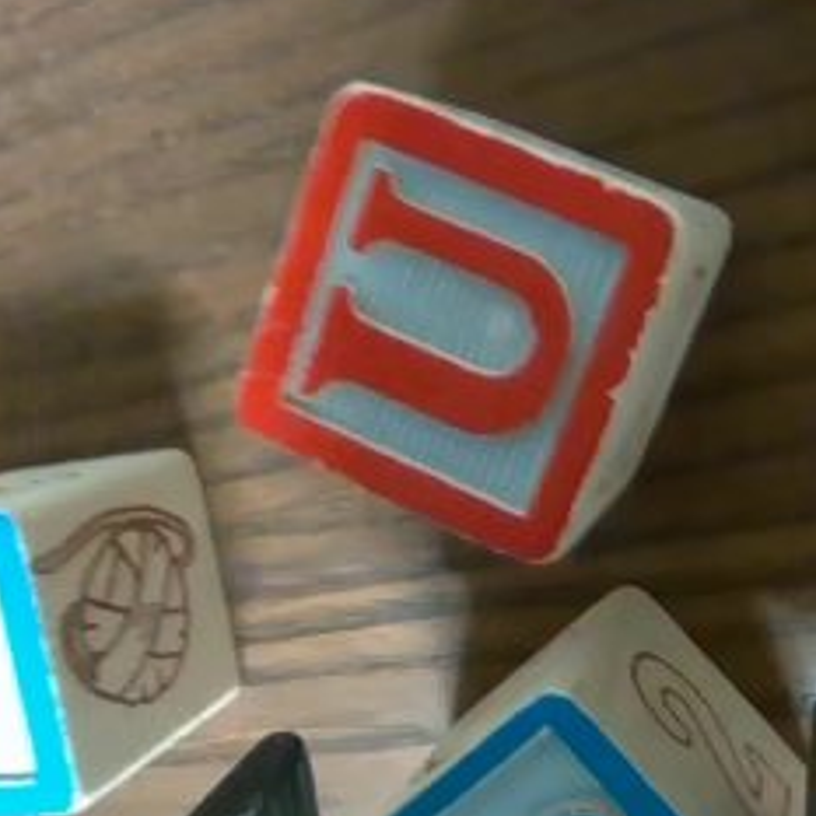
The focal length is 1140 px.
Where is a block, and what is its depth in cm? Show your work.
Location: (492, 285)
Opposite edges: (403, 506), (543, 143)
Size in pixels = sqrt((543 - 403)^2 + (506 - 143)^2) = 389 px
Real size ≈ 3.0 cm
Distance = focal length * real size / size in pixels = 1140 * 3.0 / 389 = 8.8 cm
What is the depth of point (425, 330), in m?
0.087
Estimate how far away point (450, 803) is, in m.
0.092
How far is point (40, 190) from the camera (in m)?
0.131
